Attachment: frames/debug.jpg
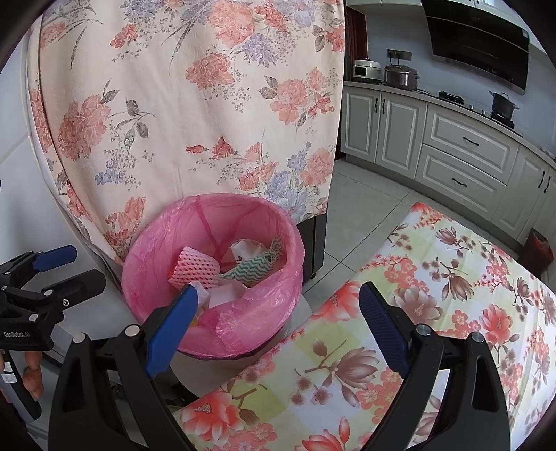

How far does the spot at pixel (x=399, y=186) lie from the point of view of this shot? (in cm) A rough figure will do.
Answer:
156
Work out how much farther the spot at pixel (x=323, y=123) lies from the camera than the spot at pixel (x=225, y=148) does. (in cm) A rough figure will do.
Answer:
14
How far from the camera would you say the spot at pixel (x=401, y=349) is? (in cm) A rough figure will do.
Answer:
6
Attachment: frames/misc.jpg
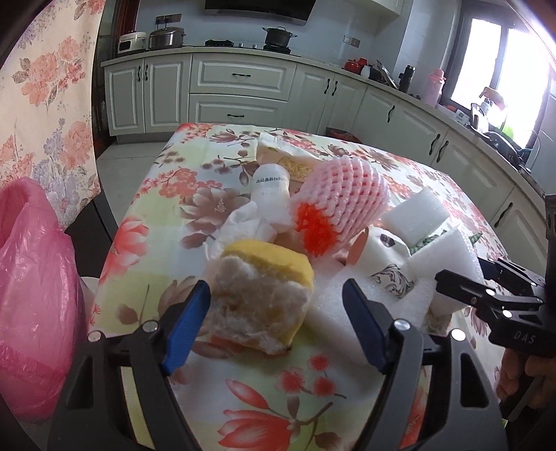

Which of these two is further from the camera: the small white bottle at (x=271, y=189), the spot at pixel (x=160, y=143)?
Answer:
spot at pixel (x=160, y=143)
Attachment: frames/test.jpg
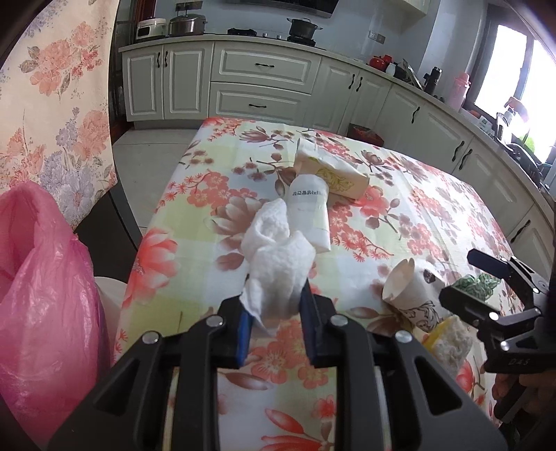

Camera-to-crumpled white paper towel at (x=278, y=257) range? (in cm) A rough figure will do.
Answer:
11
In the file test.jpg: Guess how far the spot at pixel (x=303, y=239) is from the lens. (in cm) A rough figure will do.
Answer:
12
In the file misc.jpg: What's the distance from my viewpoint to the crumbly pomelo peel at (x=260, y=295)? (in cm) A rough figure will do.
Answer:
11
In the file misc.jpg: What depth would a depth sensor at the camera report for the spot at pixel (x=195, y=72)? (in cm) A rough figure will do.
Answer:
113
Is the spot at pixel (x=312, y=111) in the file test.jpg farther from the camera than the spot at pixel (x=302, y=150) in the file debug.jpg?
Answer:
yes
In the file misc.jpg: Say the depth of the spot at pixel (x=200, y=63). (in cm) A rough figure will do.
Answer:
109
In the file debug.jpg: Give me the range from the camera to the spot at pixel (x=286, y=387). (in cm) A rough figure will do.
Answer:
19
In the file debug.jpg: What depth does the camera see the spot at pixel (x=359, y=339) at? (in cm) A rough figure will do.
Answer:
22
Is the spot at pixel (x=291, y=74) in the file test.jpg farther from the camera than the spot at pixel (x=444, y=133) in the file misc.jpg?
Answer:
yes
